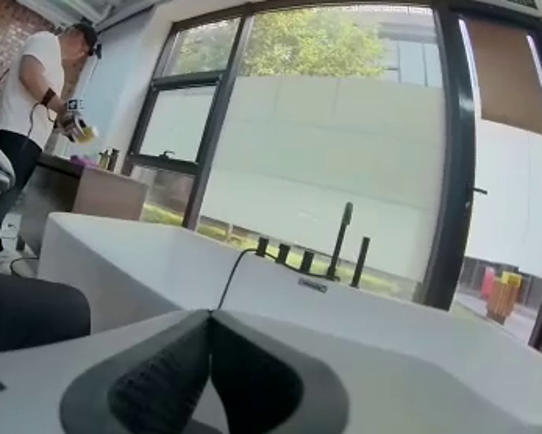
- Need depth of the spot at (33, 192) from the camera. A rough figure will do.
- approximately 1.0 m
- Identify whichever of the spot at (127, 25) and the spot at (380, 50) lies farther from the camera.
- the spot at (127, 25)
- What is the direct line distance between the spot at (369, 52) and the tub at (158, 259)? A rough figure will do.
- approximately 1.9 m
